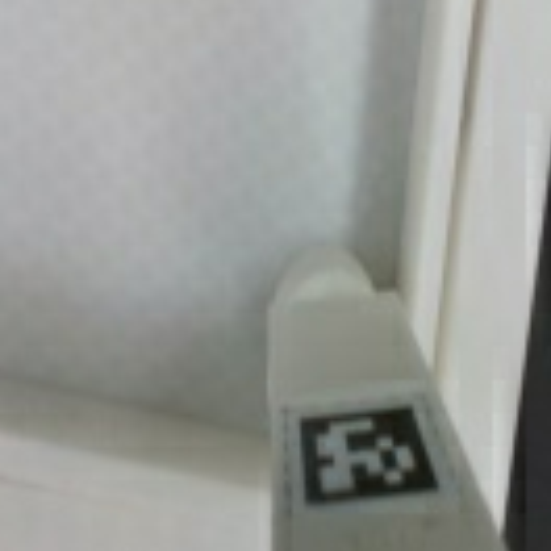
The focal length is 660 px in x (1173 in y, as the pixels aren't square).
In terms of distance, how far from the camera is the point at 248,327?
7.54 inches

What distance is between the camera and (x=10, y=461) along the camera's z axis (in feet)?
0.562

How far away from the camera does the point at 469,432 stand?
0.556ft

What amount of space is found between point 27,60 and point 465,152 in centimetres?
11.7

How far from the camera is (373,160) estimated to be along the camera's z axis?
18.6 centimetres

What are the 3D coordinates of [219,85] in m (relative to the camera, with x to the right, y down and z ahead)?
(-0.015, -0.029, 0.185)

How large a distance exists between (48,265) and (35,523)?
4.2 cm

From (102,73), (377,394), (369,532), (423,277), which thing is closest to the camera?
(369,532)

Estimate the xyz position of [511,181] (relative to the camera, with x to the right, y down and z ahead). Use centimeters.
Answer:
(5.9, -1.3, 16.2)

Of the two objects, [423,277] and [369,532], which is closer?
[369,532]

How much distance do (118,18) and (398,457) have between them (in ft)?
0.368

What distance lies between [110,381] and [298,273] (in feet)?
0.189

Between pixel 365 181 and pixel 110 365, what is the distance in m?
0.078

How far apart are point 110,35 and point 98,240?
1.25 inches

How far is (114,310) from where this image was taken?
19.1 centimetres

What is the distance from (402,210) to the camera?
0.187m

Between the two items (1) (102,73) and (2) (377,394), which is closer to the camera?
(2) (377,394)

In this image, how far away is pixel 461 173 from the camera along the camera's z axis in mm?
163

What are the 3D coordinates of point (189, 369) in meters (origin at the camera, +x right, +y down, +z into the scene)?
(-0.025, 0.015, 0.193)

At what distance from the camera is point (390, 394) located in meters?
0.126

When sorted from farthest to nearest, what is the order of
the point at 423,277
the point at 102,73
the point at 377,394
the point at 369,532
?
the point at 102,73 > the point at 423,277 > the point at 377,394 > the point at 369,532

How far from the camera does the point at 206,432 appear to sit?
0.190 meters
